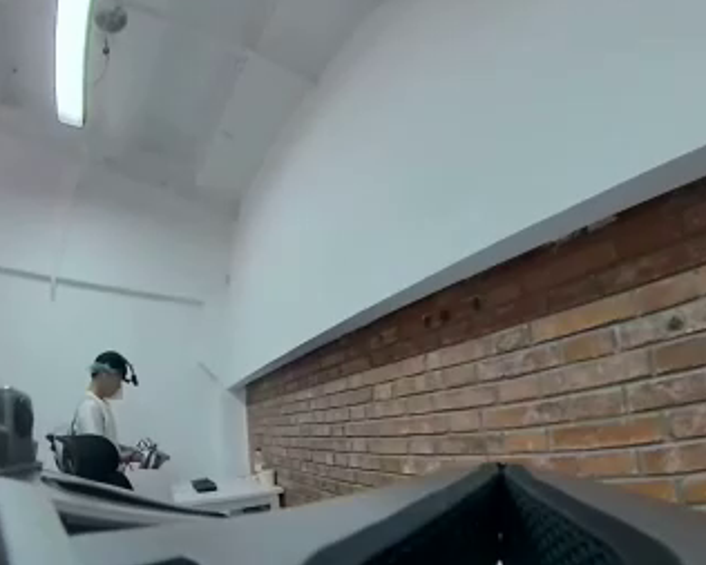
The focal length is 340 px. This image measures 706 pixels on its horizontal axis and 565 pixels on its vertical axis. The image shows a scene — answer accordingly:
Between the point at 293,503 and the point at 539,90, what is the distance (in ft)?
6.91

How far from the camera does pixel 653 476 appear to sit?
36.4cm

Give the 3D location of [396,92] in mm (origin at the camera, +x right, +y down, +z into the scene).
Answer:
(114, -677, 1152)

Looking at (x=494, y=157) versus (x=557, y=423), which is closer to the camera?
(x=557, y=423)

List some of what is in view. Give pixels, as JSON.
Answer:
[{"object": "person", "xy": [101, 407]}]

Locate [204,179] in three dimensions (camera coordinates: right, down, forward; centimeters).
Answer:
(-142.8, -93.9, 332.3)

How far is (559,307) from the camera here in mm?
603

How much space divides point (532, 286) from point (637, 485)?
47.0 cm

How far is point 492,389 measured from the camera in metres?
0.72

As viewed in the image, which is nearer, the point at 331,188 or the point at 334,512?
the point at 334,512

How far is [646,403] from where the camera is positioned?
15.97 inches

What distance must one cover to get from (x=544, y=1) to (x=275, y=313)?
1.67 metres

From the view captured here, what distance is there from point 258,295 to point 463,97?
5.609 feet

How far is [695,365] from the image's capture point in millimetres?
342

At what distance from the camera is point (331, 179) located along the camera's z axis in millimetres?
1469

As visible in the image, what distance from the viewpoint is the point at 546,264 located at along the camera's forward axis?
65.0cm

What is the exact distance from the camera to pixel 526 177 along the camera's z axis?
0.58m
